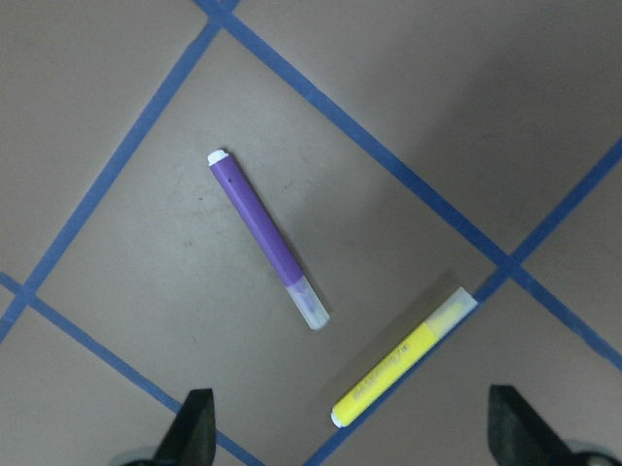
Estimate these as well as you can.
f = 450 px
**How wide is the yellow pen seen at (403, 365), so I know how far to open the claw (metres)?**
0.017

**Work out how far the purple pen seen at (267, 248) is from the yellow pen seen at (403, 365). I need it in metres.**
0.125

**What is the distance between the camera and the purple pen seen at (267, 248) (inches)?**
11.6

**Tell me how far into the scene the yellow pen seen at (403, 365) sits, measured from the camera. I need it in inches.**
12.3

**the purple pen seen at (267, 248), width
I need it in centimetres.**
1.6

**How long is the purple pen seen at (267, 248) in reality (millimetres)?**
137

